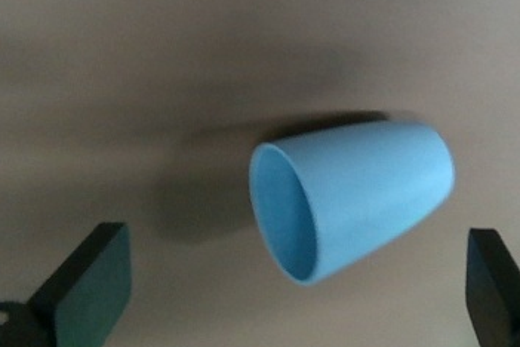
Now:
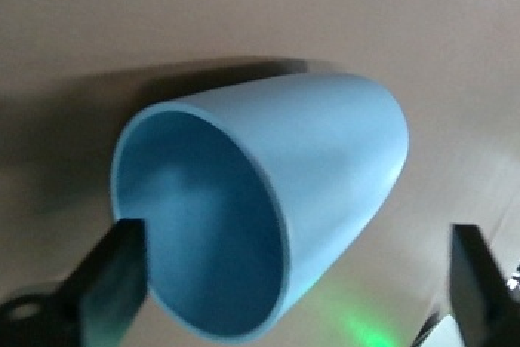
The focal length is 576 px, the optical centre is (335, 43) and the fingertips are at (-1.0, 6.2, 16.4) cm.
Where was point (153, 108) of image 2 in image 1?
[261, 146]
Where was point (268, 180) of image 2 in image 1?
[308, 194]
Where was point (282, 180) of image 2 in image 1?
[319, 194]
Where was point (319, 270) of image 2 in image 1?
[351, 257]
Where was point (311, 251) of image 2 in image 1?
[342, 243]
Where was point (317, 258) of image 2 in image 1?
[349, 248]
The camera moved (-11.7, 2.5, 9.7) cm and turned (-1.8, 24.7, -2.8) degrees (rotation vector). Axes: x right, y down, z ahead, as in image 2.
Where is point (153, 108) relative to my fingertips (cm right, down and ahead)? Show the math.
Match in image 1: (261, 146)
Lens distortion: small
With the camera's turn undone = (261, 146) rotated by (1.8, -24.7, 2.8) degrees = (-30, 132)
Parallax in x = -30 - 153 = -183 px
Pixels from centre = -30 - 335 = -365 px
Depth = (focal length · move right - pixels from centre · move ahead) / parallax = (576 · (-11.7) - (-365) · 9.7) / (-183) = (-6739.2 - (-3540.5)) / (-183) = -3198.7 / (-183) = 17.5 cm
Right of the camera = (x - centre x) · depth / focal length = (153 - 335) · 17.5 / 576 = -5.5 cm
Down from the camera = (y - centre y) · depth / focal length = (108 - 43) · 17.5 / 576 = 2.0 cm
Offset = (right, down, depth) - fingertips = (-5.5, 2.0, 17.5) - (-1.0, 6.2, 16.4) = (-4.5, -4.2, 1.1) cm
Is that point where the fingertips would close? no
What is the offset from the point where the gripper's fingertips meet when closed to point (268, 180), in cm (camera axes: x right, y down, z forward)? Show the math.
Match in image 1: (308, 194)
Lens distortion: small
With the camera's turn undone = (308, 194) rotated by (1.8, -24.7, 2.8) degrees = (30, 184)
Parallax in x = 30 - 268 = -238 px
Pixels from centre = 30 - 335 = -305 px
Depth = (focal length · move right - pixels from centre · move ahead) / parallax = (576 · (-11.7) - (-305) · 9.7) / (-238) = (-6739.2 - (-2958.5)) / (-238) = -3780.7 / (-238) = 15.9 cm
Right of the camera = (x - centre x) · depth / focal length = (268 - 335) · 15.9 / 576 = -1.8 cm
Down from the camera = (y - centre y) · depth / focal length = (180 - 43) · 15.9 / 576 = 3.8 cm
Offset = (right, down, depth) - fingertips = (-1.8, 3.8, 15.9) - (-1.0, 6.2, 16.4) = (-0.8, -2.4, -0.5) cm
Is that point where the fingertips would close? no
